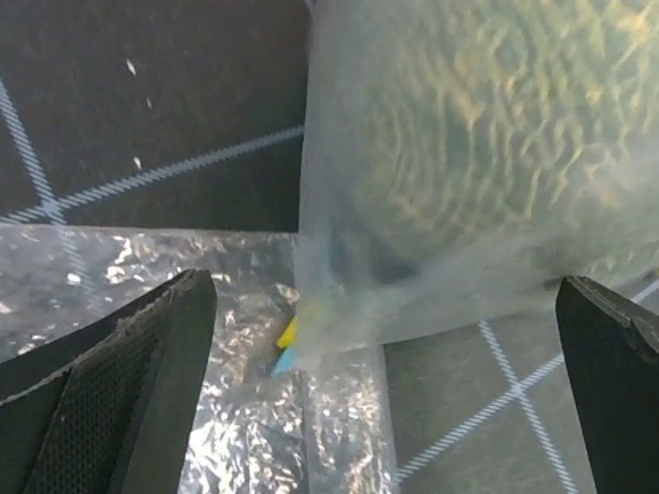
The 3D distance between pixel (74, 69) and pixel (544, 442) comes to 18.5 centimetres.
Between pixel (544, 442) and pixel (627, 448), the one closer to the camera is pixel (627, 448).
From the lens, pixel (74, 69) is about 18.8 centimetres away.
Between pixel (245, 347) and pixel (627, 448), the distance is 10.5 centimetres.
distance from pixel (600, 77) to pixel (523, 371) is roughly 12.8 centimetres
